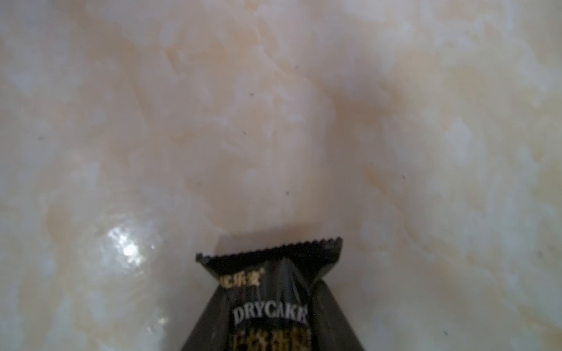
Estimate the distance between the camera and pixel 466,260. Measure in metres. Leave out the unit.
0.122

Pixel 169,284 — depth (metres)? Leave out the unit.
0.097

depth from camera for pixel 454,143
Measure in metres. Leave out the unit.
0.124

